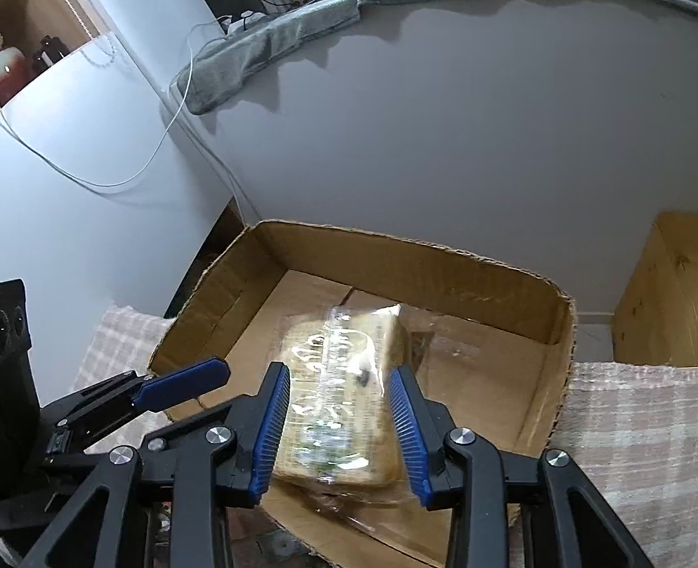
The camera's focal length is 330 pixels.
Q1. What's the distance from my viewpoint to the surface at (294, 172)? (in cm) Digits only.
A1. 65.1

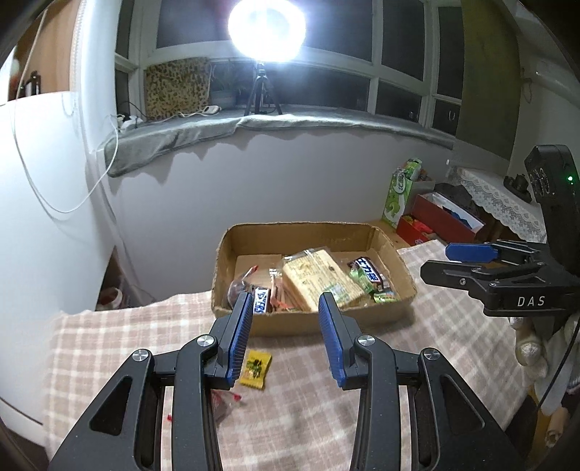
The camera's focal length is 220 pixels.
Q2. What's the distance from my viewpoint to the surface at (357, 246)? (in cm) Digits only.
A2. 39.4

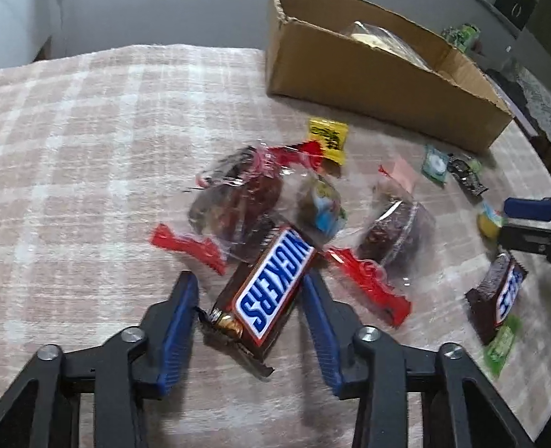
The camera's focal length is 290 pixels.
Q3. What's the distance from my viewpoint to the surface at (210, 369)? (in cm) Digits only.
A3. 10.7

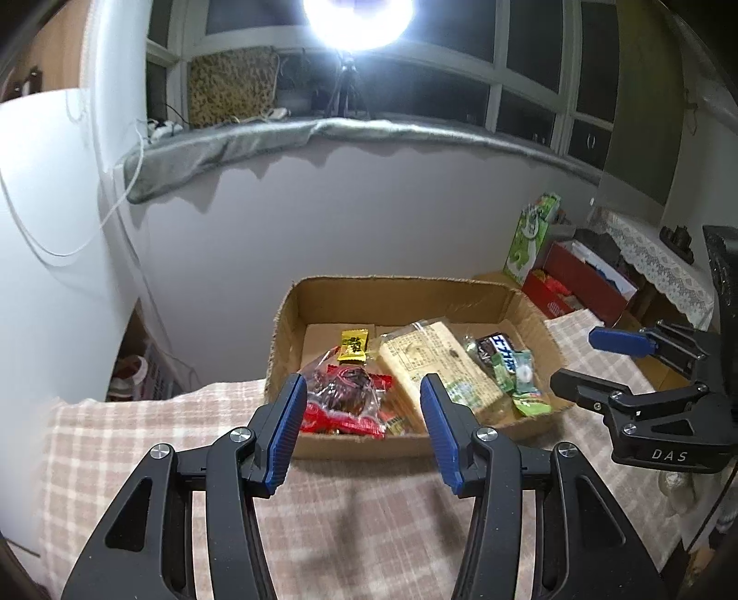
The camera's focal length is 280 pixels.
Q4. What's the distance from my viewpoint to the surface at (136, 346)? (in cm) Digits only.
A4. 56.6

